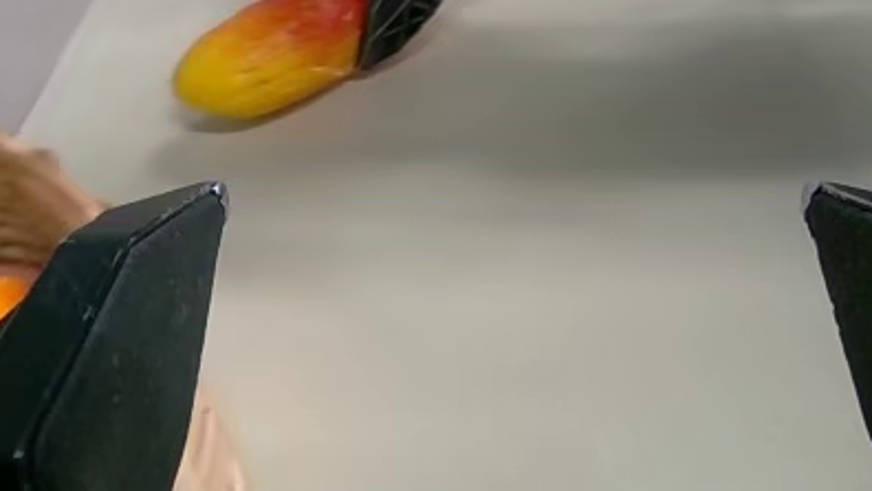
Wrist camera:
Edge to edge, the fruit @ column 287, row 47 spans 4.1 centimeters.
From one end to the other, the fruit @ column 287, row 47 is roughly 8.3 centimeters.
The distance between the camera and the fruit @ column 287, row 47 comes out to 34.5 centimeters.
